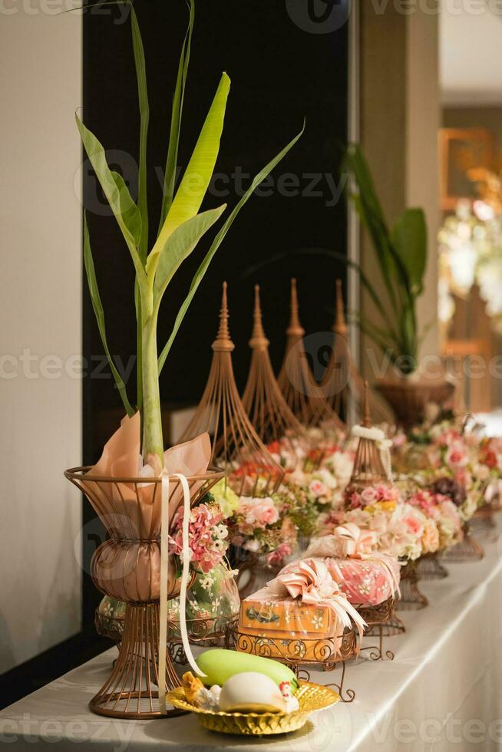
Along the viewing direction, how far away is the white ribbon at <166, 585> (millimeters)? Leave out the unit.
2092

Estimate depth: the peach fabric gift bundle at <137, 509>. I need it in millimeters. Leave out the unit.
2128

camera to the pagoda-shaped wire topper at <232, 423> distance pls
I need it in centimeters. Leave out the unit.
275.0

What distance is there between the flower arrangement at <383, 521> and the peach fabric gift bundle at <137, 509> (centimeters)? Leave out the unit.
64.3

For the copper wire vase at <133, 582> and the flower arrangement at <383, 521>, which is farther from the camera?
flower arrangement

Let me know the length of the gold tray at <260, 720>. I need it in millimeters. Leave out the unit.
218

